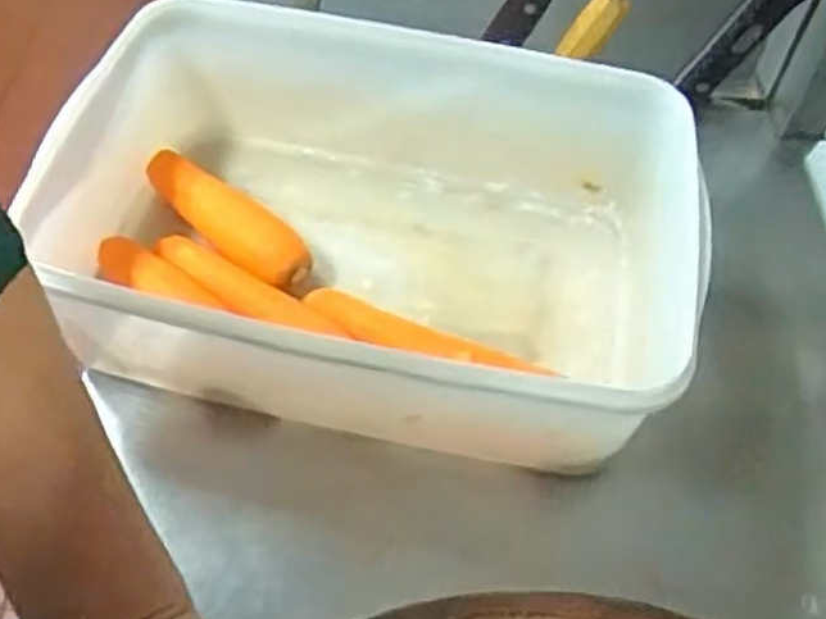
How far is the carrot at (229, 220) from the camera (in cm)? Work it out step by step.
Opposite edges: (149, 163), (307, 276)
True size ≈ 13.5 cm
Size in the image = √((307 - 149)² + (276 - 163)²) = 194 px
Focal length ≈ 920 px
Depth = focal length × true size / size in the image = 920 × 13.5 / 194 = 64.0 cm
